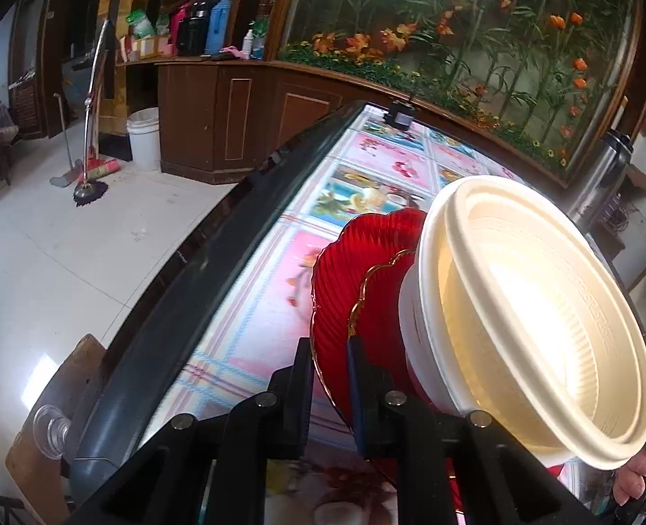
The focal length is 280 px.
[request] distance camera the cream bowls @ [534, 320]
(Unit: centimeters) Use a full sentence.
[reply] From the viewpoint of this photo, the cream bowls @ [534, 320] are 12.8 cm away.
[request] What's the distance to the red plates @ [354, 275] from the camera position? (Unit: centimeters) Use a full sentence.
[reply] The distance between the lens and the red plates @ [354, 275] is 14.8 cm.
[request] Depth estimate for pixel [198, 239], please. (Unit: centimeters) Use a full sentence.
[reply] From the look of it, pixel [198, 239] is 19.8 cm from the camera.
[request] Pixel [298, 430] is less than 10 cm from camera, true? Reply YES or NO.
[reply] YES
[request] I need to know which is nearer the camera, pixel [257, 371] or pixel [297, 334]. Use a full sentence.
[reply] Between pixel [297, 334] and pixel [257, 371], the nearer to the camera turns out to be pixel [257, 371].
